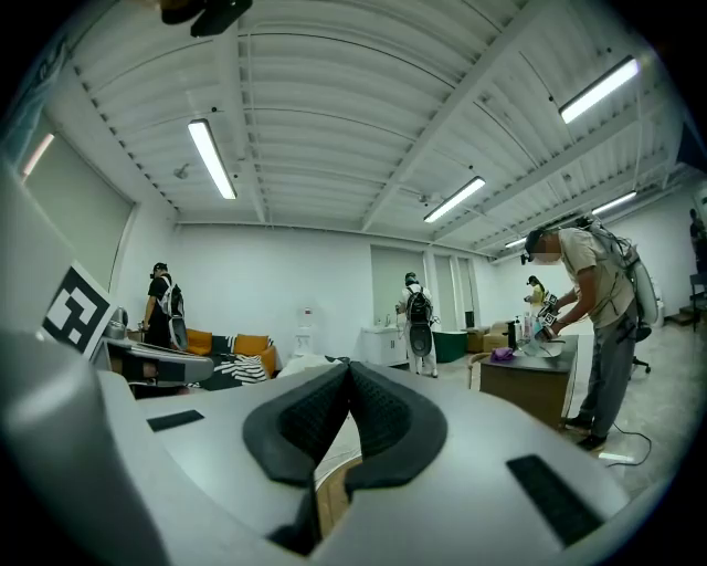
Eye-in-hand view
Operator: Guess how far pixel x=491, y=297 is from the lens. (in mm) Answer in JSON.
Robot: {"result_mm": 4185}
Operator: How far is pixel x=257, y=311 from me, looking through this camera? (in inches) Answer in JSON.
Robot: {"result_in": 99.8}
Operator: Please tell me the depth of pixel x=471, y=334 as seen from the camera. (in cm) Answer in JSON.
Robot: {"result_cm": 311.5}
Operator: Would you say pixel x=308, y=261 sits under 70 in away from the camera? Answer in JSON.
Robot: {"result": false}
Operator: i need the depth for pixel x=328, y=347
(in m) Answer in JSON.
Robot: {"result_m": 2.734}
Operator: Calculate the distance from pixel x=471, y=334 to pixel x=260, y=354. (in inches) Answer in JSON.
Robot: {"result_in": 160.9}
